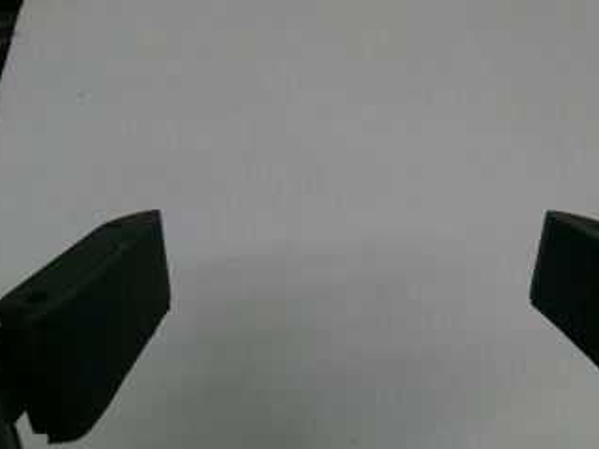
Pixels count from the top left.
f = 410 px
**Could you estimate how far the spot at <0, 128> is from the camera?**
The spot at <0, 128> appears at a camera distance of 20.7 centimeters.

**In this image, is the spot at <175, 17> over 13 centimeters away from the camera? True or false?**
true

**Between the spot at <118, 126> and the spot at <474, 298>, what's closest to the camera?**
In this photo, of the spot at <118, 126> and the spot at <474, 298>, the one closer to the camera is the spot at <474, 298>.

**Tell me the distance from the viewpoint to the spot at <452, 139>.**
The camera sees the spot at <452, 139> at a depth of 23.7 centimeters.

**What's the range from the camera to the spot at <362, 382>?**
The range from the camera to the spot at <362, 382> is 15.5 centimeters.

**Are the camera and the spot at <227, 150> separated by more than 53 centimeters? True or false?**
false

